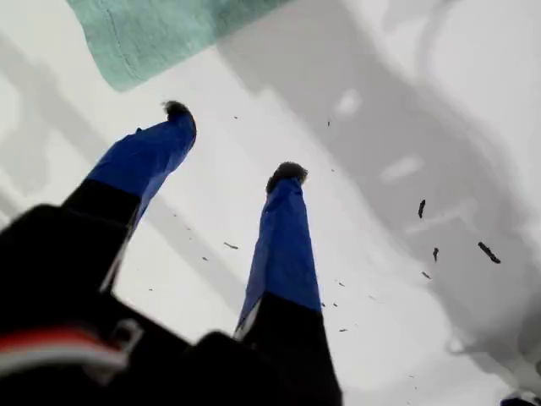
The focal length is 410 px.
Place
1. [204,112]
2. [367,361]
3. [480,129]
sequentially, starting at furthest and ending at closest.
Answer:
[367,361], [204,112], [480,129]

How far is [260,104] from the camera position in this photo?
0.224 m

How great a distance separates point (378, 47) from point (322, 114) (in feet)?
0.137

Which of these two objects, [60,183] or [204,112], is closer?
[204,112]

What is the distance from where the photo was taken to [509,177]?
19.2 centimetres

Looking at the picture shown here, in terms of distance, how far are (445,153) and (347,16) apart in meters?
0.078

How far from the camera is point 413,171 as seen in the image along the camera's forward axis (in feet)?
0.686

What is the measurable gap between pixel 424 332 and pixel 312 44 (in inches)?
7.55

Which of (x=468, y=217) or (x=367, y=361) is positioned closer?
(x=468, y=217)

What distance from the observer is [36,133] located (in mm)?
301

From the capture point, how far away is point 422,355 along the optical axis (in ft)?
0.922

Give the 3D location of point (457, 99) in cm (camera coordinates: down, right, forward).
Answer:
(-4.6, 8.3, 18.3)

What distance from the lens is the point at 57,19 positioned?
0.787 feet

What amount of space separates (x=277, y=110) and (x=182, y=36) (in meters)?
0.063

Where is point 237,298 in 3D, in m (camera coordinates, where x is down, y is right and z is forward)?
(0.074, -0.024, 0.325)

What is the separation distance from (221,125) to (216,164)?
2.7 centimetres

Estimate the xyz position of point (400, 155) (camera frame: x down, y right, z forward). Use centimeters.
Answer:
(-2.4, 6.6, 20.7)

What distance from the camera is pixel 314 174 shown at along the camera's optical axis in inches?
9.26

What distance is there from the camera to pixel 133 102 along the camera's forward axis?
0.254 m

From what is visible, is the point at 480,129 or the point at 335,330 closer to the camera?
the point at 480,129

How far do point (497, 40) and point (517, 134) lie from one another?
42 millimetres

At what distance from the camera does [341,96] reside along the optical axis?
8.02 inches

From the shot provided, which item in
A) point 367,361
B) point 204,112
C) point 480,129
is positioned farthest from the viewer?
point 367,361
